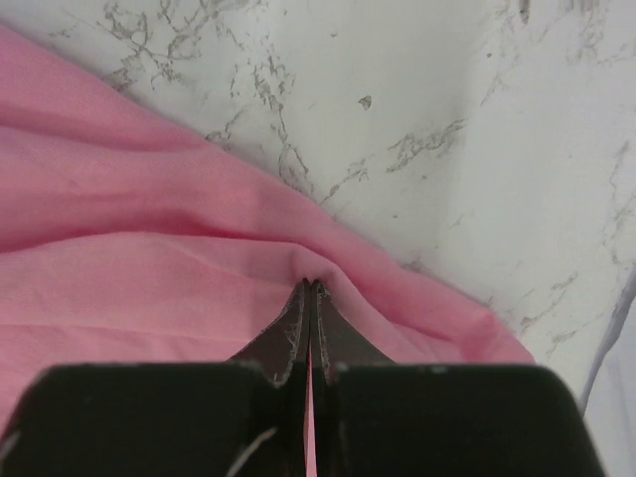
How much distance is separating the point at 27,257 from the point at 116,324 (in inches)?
1.47

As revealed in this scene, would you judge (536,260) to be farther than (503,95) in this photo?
Yes

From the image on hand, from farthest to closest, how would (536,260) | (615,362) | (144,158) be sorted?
(615,362), (536,260), (144,158)

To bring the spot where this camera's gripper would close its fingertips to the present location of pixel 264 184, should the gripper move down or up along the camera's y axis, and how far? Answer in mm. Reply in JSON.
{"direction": "up", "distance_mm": 41}

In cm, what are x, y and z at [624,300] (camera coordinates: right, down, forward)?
(17.7, 3.5, 22.1)

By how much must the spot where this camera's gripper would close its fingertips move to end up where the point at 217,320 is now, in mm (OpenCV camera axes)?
(-37, 11, 3)

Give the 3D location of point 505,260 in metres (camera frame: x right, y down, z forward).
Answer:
(0.094, 0.011, 0.192)

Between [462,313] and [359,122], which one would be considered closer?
[359,122]

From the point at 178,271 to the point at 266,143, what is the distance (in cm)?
5.9

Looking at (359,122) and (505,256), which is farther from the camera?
(505,256)

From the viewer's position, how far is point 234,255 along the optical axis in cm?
14.7

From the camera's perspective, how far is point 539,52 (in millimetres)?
168

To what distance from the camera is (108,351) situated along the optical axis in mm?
150

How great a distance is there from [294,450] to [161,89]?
124 mm

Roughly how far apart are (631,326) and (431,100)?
185 mm

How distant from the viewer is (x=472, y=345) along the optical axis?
18.8cm

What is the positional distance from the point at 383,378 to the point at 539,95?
18.6 centimetres

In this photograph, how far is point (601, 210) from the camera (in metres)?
0.199

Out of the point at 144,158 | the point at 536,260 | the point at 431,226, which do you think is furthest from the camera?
the point at 536,260

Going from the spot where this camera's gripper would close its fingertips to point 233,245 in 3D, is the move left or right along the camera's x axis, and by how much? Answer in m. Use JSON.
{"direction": "left", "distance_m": 0.030}

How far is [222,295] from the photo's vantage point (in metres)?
0.150

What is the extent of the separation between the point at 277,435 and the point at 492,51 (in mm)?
172

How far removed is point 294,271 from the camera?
15.4cm

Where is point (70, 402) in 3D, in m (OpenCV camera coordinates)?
(-0.020, 0.014, 0.032)

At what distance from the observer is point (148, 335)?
0.151 metres

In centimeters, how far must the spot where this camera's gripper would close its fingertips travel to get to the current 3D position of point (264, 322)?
2.4

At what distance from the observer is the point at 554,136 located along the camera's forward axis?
0.181m
